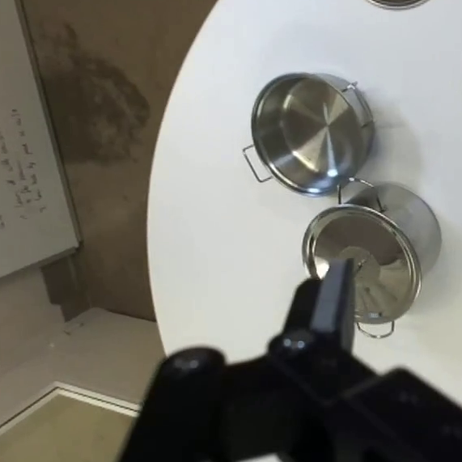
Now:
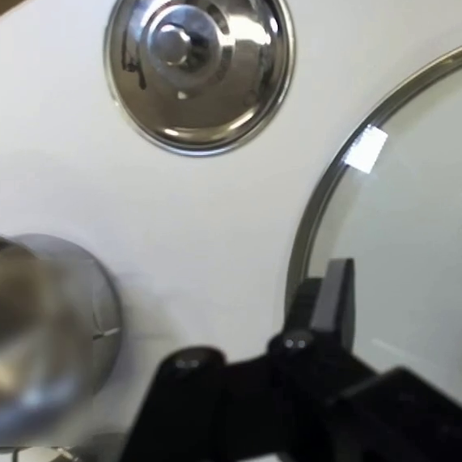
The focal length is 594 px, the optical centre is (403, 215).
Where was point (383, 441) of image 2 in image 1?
on the gripper
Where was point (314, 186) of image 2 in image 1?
out of view
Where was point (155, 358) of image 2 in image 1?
[393, 140]
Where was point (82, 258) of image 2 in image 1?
[344, 84]
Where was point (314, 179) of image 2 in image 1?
out of view
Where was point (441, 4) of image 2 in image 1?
out of view
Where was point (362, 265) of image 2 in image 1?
out of view
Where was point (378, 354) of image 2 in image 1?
out of view
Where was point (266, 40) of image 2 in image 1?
out of view
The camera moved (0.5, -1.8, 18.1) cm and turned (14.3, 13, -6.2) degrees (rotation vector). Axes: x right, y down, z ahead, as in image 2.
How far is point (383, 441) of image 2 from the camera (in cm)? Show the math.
Same point in image 1: it moves with the camera, so can't triangulate
Depth ≈ 8.7 cm
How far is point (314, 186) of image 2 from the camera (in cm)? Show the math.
Same point in image 1: out of view, so can't triangulate
Depth ≈ 26.9 cm
